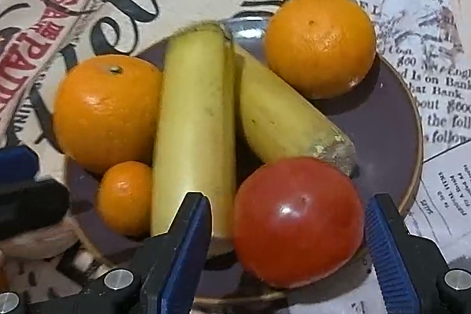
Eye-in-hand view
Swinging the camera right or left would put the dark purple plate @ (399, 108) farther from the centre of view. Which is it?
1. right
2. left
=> 2
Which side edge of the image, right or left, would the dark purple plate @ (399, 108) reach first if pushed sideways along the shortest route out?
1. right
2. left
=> 1
